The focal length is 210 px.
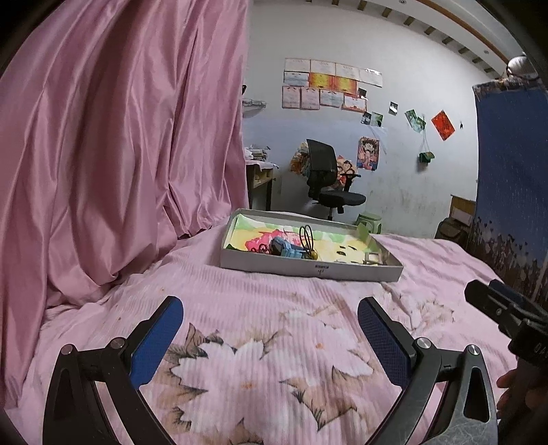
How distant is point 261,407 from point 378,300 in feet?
0.83

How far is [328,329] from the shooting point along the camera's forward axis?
198 millimetres

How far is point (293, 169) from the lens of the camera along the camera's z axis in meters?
2.20

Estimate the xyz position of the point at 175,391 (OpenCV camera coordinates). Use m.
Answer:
(-0.072, 0.115, 0.115)

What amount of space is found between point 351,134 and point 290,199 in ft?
3.35

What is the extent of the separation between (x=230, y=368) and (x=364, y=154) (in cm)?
240.6

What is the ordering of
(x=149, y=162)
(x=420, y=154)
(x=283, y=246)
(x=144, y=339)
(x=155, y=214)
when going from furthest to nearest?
(x=420, y=154) > (x=149, y=162) > (x=155, y=214) > (x=283, y=246) > (x=144, y=339)

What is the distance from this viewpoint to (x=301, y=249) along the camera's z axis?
0.39m

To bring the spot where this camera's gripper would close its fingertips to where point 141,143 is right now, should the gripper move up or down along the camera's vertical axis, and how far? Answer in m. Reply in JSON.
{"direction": "up", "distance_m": 0.245}

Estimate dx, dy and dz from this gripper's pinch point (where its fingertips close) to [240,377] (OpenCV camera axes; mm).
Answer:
(-23, 74, 6)

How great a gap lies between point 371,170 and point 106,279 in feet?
7.98

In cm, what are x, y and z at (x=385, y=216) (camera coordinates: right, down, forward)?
(135.4, -26.0, 220.9)

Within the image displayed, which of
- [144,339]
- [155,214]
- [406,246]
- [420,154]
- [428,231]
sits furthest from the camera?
[428,231]

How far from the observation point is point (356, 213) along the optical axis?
2219mm

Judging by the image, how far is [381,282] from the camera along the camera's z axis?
35.3 centimetres

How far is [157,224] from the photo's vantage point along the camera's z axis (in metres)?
0.48

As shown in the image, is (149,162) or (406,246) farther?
(406,246)

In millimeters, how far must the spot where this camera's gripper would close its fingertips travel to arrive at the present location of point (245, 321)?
86

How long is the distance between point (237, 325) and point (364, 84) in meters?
2.65

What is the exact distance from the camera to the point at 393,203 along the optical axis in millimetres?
2149

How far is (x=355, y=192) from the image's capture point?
2181 mm

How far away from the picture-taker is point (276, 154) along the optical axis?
216.5 centimetres

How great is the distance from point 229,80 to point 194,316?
1367 millimetres

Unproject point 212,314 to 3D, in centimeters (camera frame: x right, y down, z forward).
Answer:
(-5.9, 7.8, 20.0)

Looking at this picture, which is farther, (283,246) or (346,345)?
(283,246)

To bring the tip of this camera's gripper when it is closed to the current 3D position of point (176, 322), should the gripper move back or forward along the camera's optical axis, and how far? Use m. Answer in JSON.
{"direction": "back", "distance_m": 0.033}

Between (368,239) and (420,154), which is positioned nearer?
(368,239)
